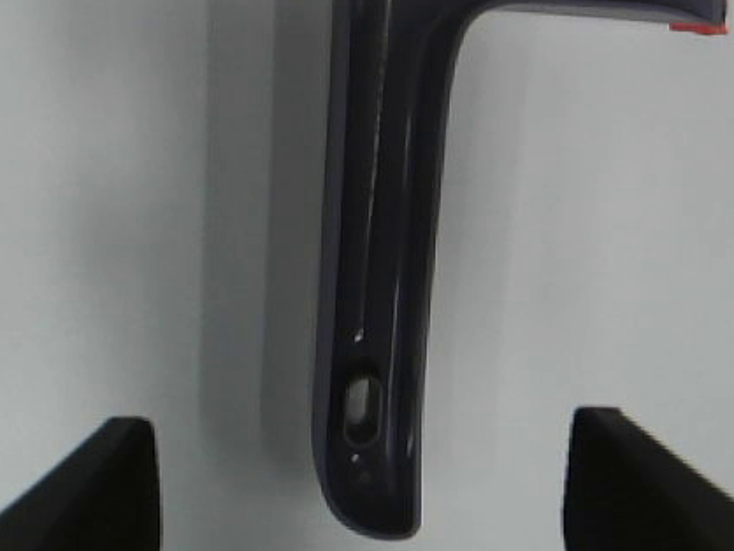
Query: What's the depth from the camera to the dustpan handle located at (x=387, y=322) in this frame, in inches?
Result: Roughly 10.0 inches
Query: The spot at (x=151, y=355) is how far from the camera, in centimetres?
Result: Roughly 24.3 centimetres
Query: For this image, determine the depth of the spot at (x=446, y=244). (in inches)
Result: Roughly 10.3 inches
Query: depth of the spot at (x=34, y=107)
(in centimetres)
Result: Roughly 22.3 centimetres
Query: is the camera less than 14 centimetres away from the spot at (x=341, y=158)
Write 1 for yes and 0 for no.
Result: 0
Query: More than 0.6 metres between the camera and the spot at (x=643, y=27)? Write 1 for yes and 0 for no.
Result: 0
